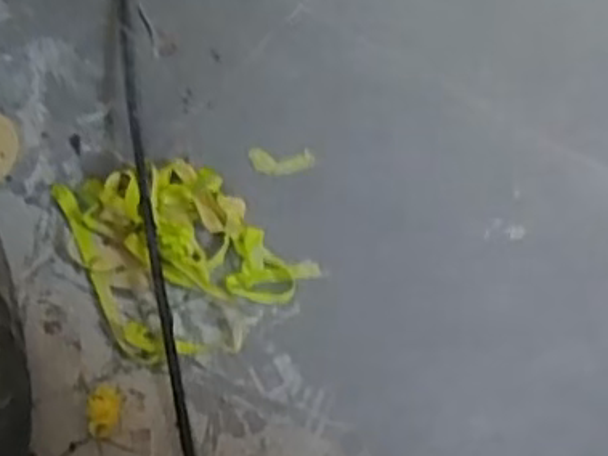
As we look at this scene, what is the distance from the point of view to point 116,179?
0.95 meters

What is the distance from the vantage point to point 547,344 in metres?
0.88

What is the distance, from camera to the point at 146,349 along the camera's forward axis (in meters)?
0.89

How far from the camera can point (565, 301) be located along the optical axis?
35.37 inches

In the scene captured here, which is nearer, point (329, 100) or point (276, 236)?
point (276, 236)

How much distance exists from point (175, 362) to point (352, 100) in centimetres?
34.9

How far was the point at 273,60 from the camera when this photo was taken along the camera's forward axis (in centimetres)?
108.7

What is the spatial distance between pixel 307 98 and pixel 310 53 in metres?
0.06

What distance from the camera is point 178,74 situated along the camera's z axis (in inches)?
42.63

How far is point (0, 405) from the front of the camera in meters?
0.64

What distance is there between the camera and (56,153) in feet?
3.39

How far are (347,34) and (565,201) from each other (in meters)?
0.31

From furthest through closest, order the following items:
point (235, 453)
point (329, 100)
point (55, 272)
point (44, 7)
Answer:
point (44, 7) → point (329, 100) → point (55, 272) → point (235, 453)

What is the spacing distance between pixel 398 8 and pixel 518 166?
234 mm

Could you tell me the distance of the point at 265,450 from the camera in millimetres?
836

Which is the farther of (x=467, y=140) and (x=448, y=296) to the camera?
(x=467, y=140)

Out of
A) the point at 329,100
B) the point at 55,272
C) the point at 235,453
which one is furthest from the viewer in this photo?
the point at 329,100

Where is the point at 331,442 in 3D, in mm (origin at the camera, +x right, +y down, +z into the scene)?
(24, 191, 835)

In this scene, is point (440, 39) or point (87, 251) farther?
point (440, 39)

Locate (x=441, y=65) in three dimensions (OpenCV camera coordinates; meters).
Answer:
(0.147, -0.176, 1.045)

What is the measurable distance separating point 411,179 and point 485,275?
127mm

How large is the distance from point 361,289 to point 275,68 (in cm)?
30.8

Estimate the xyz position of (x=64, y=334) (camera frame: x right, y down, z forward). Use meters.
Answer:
(-0.238, 0.106, 0.905)
